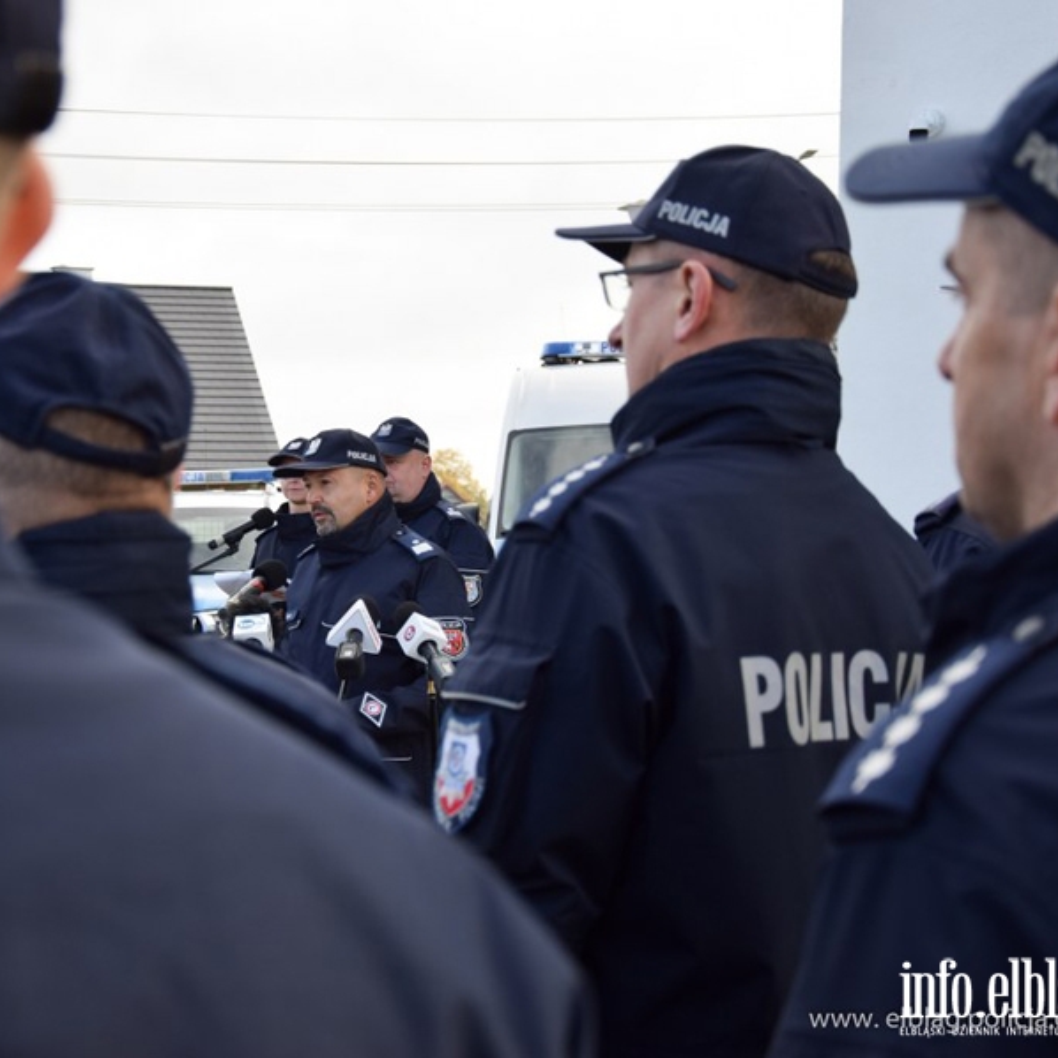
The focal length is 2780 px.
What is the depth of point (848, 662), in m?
2.755
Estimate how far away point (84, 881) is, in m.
1.435
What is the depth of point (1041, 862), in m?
1.870
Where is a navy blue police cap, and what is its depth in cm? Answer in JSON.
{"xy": [740, 216], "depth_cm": 289.3}
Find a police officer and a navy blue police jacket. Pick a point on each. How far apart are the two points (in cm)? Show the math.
Police officer: at (119, 482), depth ≈ 251.8 cm
Navy blue police jacket: at (163, 618), depth ≈ 248.5 cm
Gap across the image ≈ 13.0 cm
Depth gap = 251.8 − 248.5 = 3.3 cm
Straight-line distance = √(gap across the image² + depth gap²) = √(13.0² + 3.3²) = 13.4 cm
